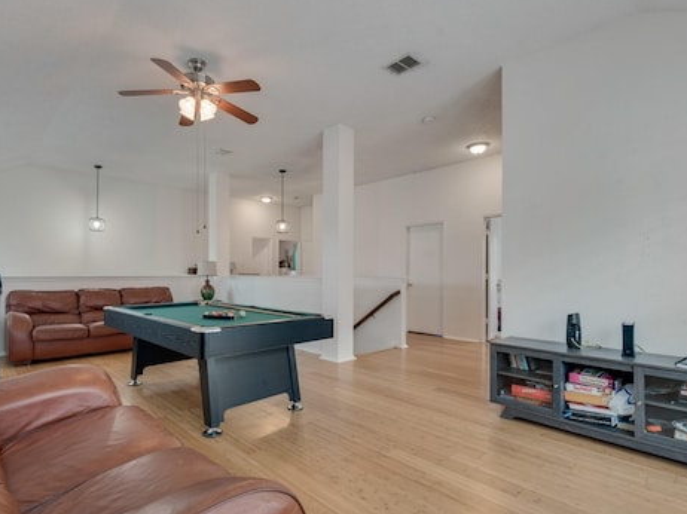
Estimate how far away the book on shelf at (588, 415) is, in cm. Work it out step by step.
Edge pixels: (564, 410), (619, 420)
Actual size ≈ 37.9 cm
Apparent size = √((619 − 564)² + (420 − 410)²) = 56 px
Focal length ≈ 390 px
Distance = focal length × actual size / apparent size = 390 × 37.9 / 56 = 263.9 cm
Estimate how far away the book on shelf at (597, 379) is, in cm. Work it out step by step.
Edge pixels: (567, 373), (621, 383)
Actual size ≈ 37.1 cm
Apparent size = √((621 − 567)² + (383 − 373)²) = 55 px
Distance = focal length × actual size / apparent size = 390 × 37.1 / 55 = 263.1 cm
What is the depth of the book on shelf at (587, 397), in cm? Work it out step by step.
Edge pixels: (563, 397), (611, 398)
Actual size ≈ 32.7 cm
Apparent size = √((611 − 563)² + (398 − 397)²) = 48 px
Distance = focal length × actual size / apparent size = 390 × 32.7 / 48 = 265.7 cm
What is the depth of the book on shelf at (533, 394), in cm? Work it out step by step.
Edge pixels: (510, 391), (552, 398)
Actual size ≈ 31.2 cm
Apparent size = √((552 − 510)² + (398 − 391)²) = 43 px
Distance = focal length × actual size / apparent size = 390 × 31.2 / 43 = 283.0 cm
